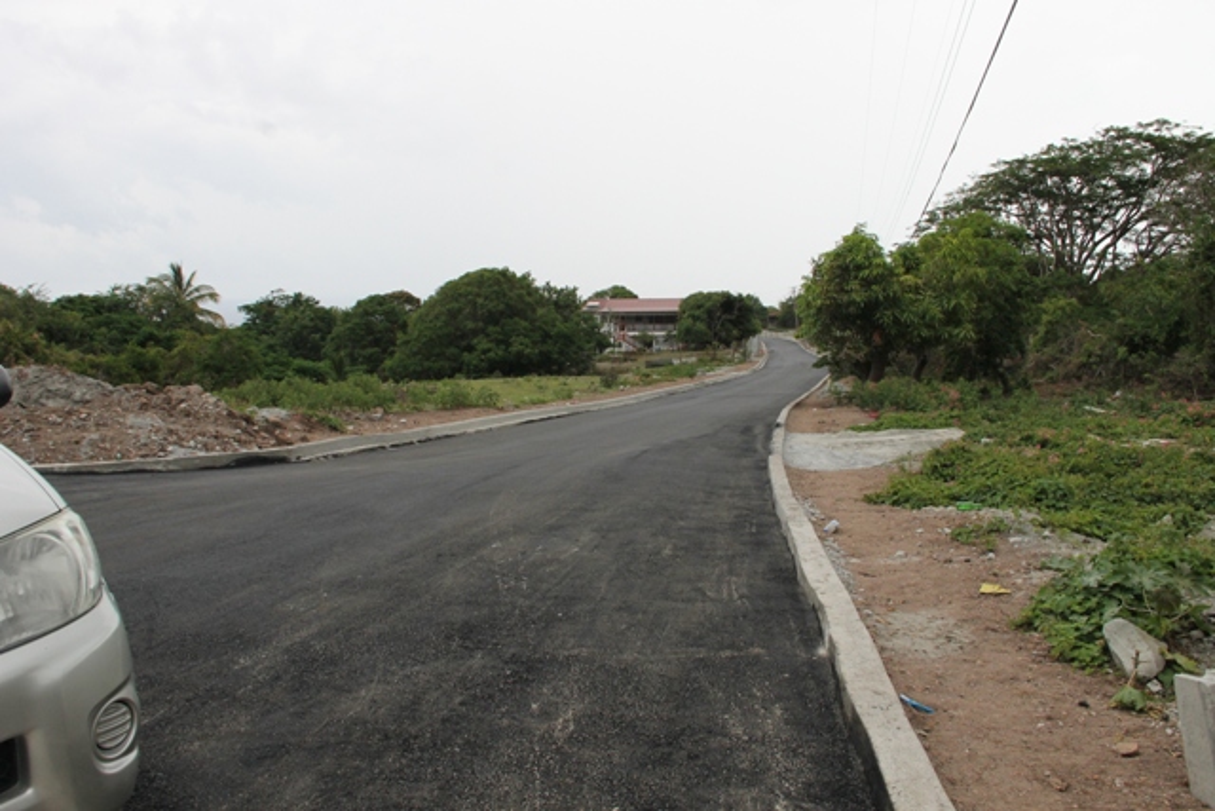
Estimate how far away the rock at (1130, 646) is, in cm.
339.5
